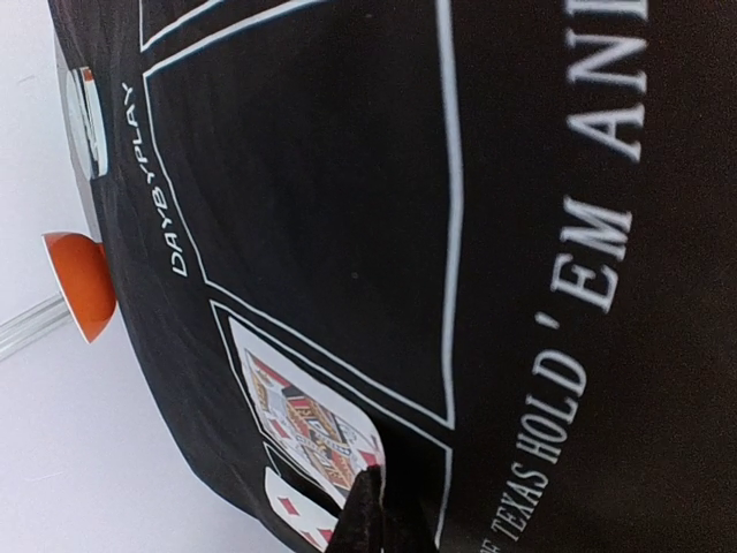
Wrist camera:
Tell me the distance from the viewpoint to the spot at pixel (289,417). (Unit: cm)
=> Looks like 11.8cm.
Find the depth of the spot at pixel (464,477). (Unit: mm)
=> Roughly 68mm from the viewpoint.
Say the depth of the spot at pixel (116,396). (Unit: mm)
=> About 387mm.
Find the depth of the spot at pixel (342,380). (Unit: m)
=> The spot at pixel (342,380) sits about 0.084m away.
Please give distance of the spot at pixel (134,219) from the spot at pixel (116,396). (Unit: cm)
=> I'd say 36.1cm.
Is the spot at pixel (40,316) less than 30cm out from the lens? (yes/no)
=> No.
